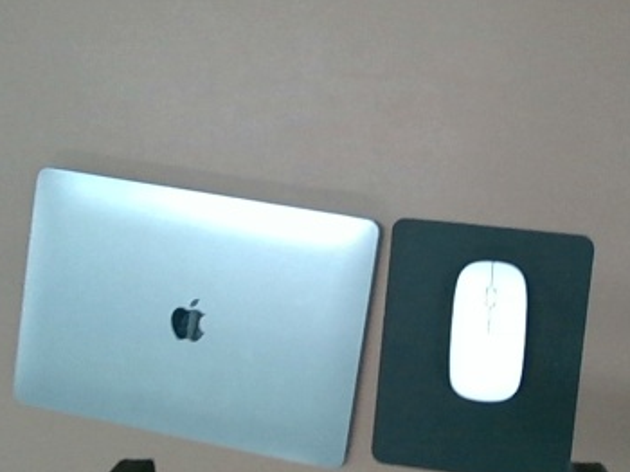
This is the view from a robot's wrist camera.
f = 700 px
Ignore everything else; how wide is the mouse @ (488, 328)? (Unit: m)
Roughly 0.058 m.
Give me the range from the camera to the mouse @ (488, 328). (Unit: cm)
I'd estimate 55.2 cm.
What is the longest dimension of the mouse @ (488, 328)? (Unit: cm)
It measures roughly 11.2 cm.
